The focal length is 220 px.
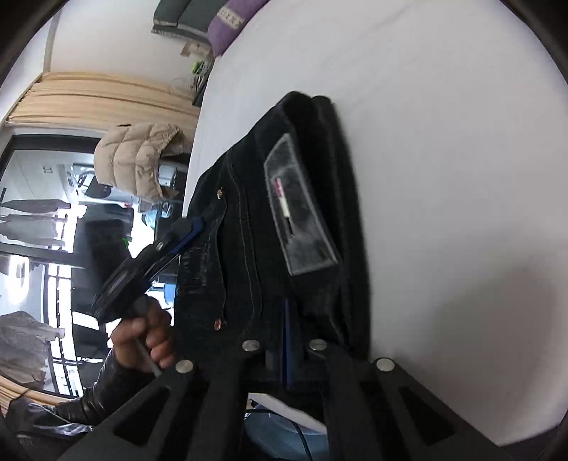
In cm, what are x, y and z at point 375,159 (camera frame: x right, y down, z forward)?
(6.0, -5.7, 13.0)

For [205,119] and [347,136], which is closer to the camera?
[347,136]

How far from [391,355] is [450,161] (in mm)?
114

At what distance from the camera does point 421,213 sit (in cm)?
10.3

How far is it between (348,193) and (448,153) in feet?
0.229

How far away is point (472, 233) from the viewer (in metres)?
0.078

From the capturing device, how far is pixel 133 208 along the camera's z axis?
2.097 m

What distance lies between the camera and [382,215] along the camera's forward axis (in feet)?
0.402

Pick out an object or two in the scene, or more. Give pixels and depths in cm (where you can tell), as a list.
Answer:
- purple cushion [231, 25]
- beige puffer jacket [138, 159]: 104.8 cm

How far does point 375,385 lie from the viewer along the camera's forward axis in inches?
2.46

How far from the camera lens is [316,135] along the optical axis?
0.136 metres

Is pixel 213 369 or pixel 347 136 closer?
pixel 213 369

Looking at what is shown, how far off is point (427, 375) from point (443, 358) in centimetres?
1.3

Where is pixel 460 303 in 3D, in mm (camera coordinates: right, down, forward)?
(86, 28, 79)

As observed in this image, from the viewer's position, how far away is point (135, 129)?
1030 millimetres

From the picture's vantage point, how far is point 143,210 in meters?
1.563

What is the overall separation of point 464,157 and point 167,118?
6.170 ft

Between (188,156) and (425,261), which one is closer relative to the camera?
(425,261)
